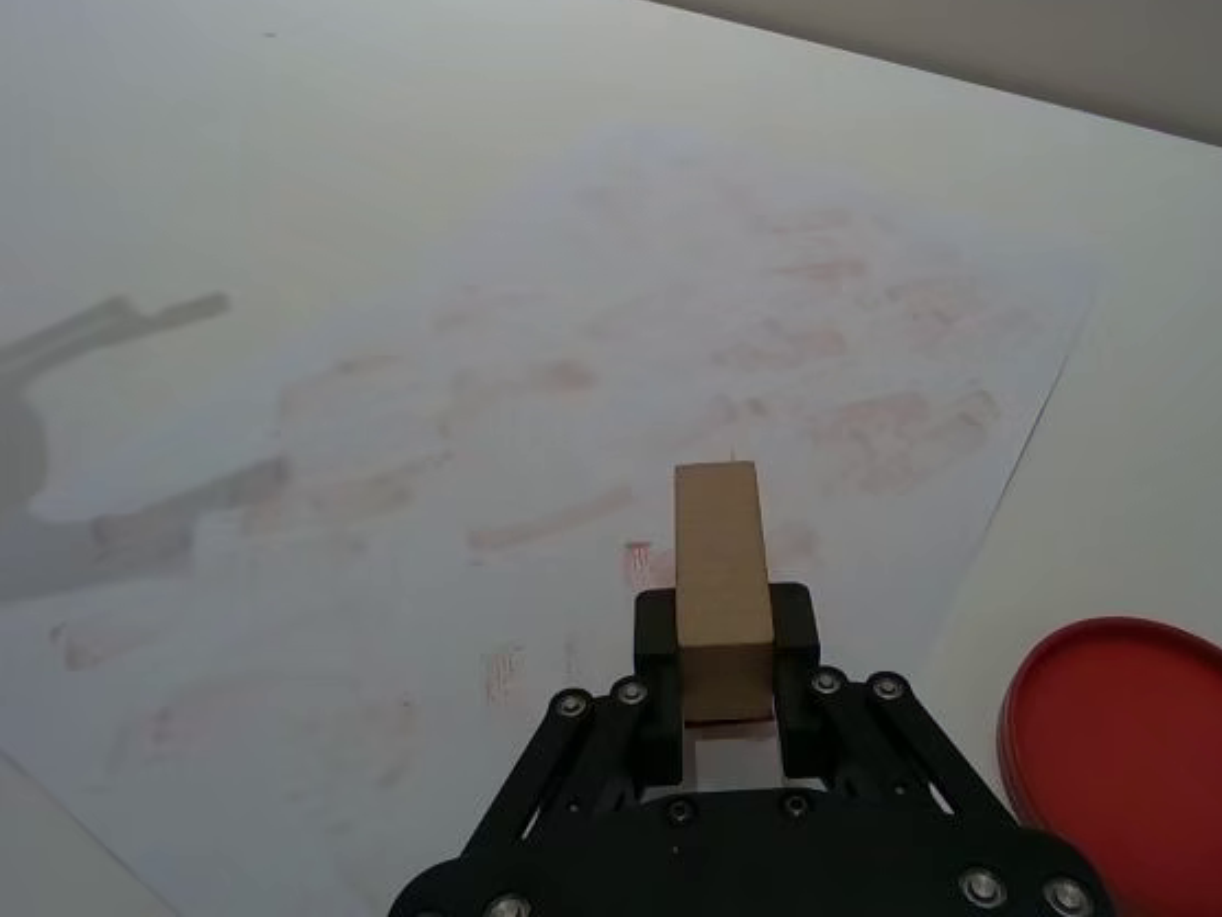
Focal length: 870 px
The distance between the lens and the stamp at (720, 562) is 17.5 centimeters.
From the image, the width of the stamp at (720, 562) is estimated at 1.9 centimeters.
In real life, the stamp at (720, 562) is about 5.4 centimeters long.
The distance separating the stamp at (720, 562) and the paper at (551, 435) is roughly 9.1 centimeters.
